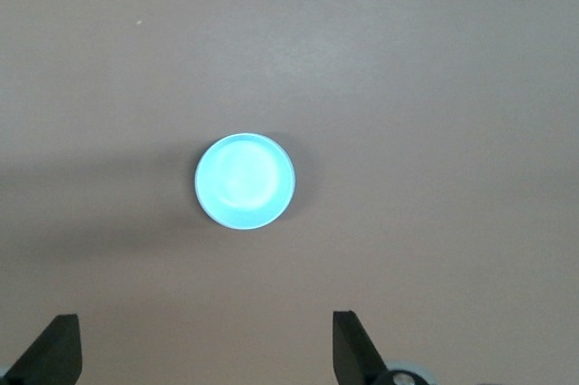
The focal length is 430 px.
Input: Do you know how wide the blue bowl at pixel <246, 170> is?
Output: Around 126 mm, I'd say.
